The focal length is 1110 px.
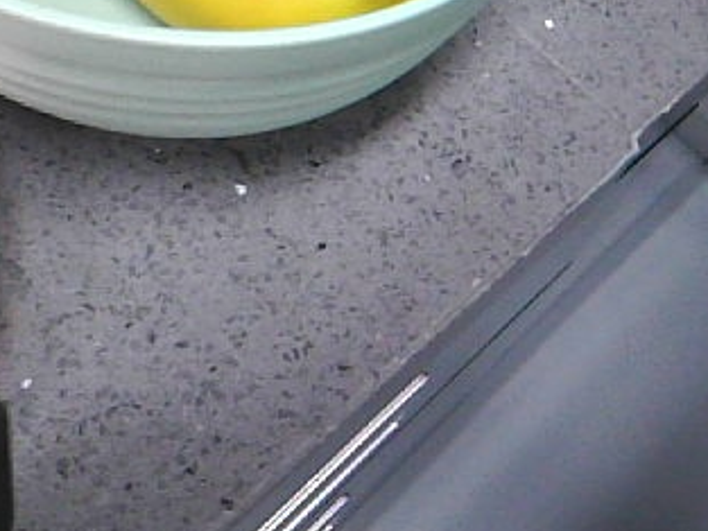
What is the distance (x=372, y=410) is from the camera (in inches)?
11.32

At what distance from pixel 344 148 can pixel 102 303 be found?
8.0 cm

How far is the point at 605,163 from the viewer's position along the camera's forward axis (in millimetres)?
326

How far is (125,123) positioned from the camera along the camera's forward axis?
25.4 cm

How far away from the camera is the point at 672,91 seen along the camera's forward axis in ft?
1.13

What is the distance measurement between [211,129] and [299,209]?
0.159 ft

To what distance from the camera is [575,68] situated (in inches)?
13.41

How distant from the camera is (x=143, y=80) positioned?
226 millimetres

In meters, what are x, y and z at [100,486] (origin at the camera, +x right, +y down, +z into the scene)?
(-0.057, 0.050, 0.259)

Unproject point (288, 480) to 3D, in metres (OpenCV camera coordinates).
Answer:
(-0.015, 0.051, 0.270)

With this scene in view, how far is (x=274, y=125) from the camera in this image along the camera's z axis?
0.865 ft

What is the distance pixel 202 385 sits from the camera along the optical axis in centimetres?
27.4

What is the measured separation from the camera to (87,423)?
0.27 m

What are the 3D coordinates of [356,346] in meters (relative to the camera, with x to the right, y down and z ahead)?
(0.001, 0.021, 0.286)

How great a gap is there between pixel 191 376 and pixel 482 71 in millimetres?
130
